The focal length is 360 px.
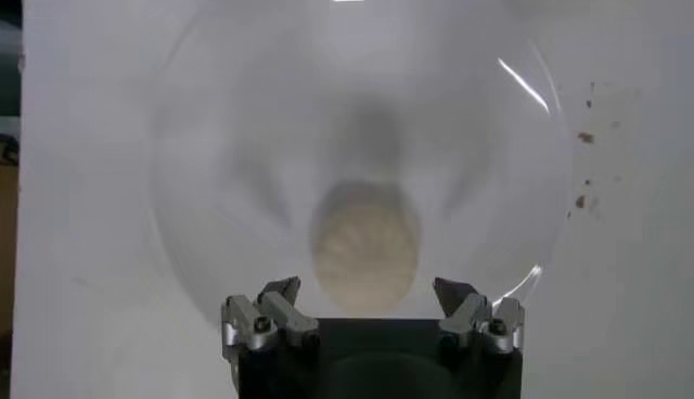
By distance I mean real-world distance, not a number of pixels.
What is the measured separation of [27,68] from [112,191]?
10.3 cm

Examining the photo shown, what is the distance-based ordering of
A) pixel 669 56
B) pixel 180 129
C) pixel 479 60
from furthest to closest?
pixel 669 56
pixel 479 60
pixel 180 129

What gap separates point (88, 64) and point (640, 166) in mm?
454

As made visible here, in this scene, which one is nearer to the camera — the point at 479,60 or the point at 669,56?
the point at 479,60

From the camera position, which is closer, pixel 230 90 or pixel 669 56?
pixel 230 90

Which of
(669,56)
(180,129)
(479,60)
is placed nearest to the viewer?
(180,129)

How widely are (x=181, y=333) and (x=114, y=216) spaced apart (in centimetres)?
10.1

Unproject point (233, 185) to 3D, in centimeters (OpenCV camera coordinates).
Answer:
(-8.8, -1.1, 26.5)

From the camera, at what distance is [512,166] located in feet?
0.95

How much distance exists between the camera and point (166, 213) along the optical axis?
256mm

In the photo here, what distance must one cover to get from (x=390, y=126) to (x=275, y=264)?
0.458 ft

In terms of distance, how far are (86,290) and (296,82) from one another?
21.9cm

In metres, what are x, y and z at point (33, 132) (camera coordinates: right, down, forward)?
(-0.229, -0.049, 0.253)

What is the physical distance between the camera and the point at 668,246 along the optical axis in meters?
0.32

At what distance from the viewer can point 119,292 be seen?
263 mm

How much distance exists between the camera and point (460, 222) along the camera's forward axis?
291mm

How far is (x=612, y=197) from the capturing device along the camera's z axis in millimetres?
308

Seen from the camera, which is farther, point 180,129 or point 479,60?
point 479,60

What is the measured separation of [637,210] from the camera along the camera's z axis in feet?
1.02

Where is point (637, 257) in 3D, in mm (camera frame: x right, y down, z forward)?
(255, 50, 313)

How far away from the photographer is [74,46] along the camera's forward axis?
254mm

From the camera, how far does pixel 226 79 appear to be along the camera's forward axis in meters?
0.25

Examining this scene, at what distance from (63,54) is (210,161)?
13.0 centimetres
